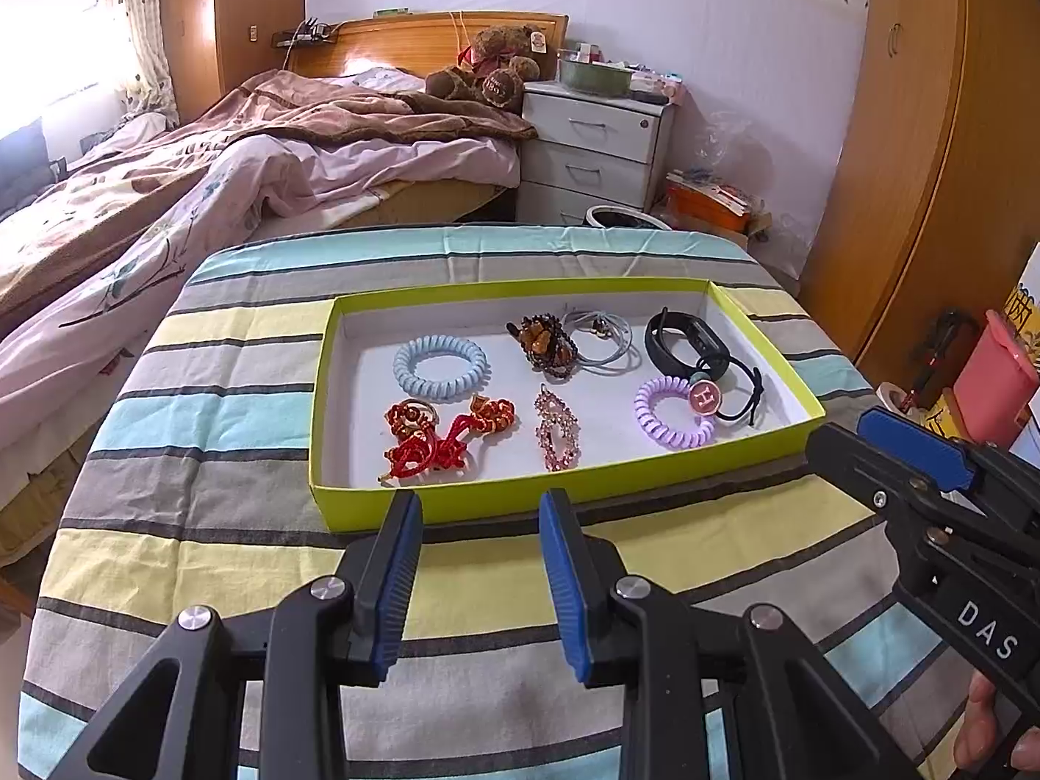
Determine the physical width of the blue coil. I need it in centimeters.
5.6
Guess how far the white nightstand is from the lens. I need it in centimeters.
110.0
I need the actual distance from the teddy bear near column 495, row 51 to the white nightstand near column 597, row 151, not the on-screen one. I need it in centimeters.
52.0
